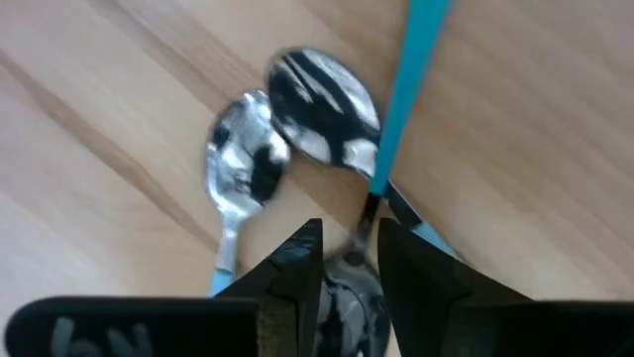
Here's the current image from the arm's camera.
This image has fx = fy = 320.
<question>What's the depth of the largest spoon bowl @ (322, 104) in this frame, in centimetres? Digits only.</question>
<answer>10.0</answer>
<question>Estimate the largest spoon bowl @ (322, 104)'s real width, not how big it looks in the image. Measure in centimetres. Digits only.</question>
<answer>3.9</answer>
